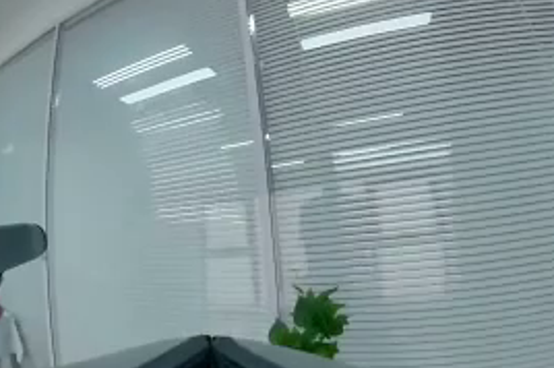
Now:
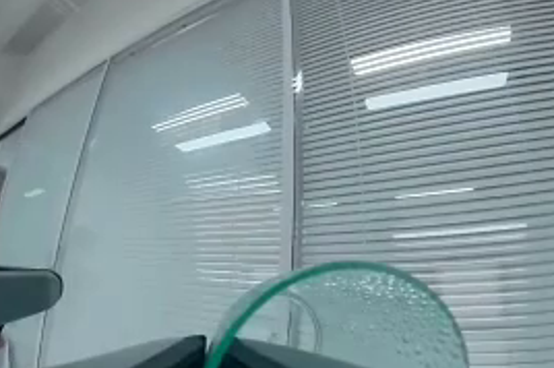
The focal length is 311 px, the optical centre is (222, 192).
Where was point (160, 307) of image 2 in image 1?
[163, 246]
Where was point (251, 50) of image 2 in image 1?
[208, 15]
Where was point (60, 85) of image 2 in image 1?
[6, 56]
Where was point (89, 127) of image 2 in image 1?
[52, 96]
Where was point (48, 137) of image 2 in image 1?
[5, 111]
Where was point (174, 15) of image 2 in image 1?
out of view
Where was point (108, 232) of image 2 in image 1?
[97, 192]
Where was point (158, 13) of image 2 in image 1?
out of view
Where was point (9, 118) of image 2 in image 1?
out of view
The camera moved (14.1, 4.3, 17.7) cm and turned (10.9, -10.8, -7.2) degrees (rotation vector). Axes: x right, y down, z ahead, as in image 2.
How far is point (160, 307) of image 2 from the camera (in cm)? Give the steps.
Same point in image 1: (163, 246)
Lens distortion: small
Corrected for the turn = (163, 246) rotated by (-10.9, 10.8, 7.2) degrees = (211, 304)
Disparity in x = 211 - 160 = 51 px
Pixels from centre = 211 - 222 = -11 px
Depth = (focal length * move right - pixels from centre * move ahead) / disparity = (311 * 14.1 - (-11) * 17.7) / 51 = (4385.1 - (-194.7)) / 51 = 4579.8 / 51 = 89.8 cm
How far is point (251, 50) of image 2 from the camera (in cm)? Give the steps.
Same point in image 1: (208, 15)
Lens distortion: too large to triangulate
Depth by eye ≈ 104.6 cm
